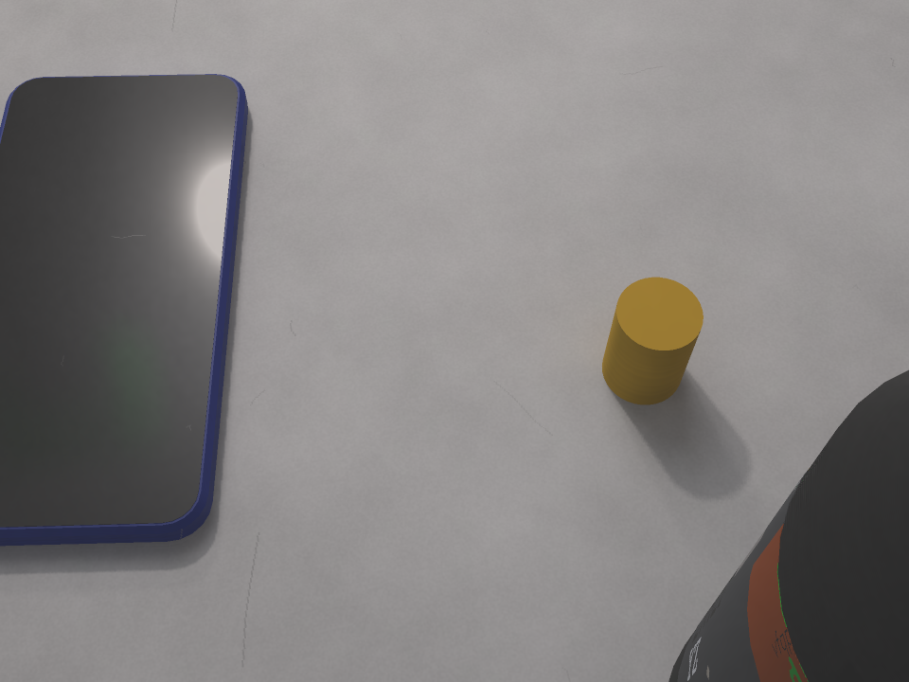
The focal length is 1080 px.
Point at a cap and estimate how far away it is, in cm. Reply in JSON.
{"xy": [651, 340], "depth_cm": 24.9}
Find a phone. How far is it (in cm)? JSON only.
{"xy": [115, 302], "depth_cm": 27.6}
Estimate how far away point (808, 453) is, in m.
0.265
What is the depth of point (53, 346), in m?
0.269
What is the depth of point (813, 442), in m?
0.266
